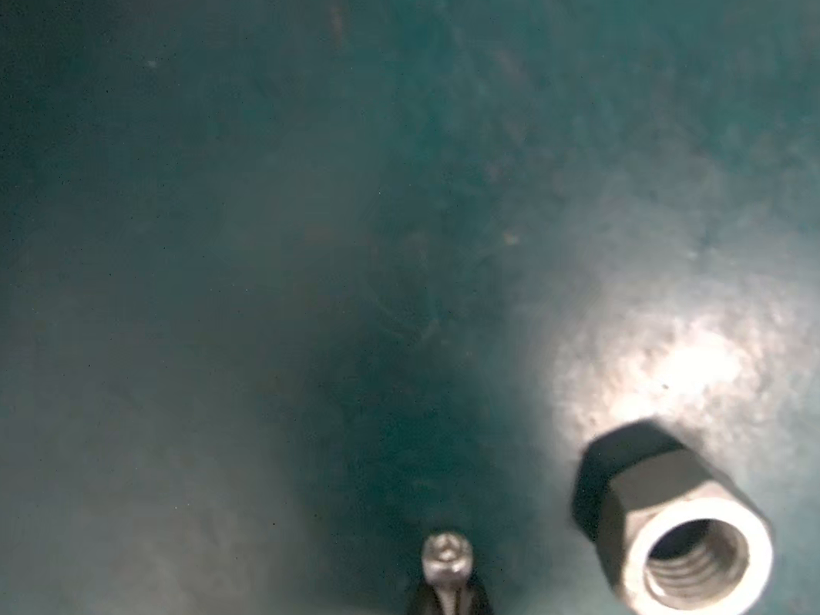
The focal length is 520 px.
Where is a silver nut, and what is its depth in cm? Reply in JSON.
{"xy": [681, 564], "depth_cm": 9.0}
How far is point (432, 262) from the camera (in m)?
0.079
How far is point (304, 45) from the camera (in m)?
0.071
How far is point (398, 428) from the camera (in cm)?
8.6
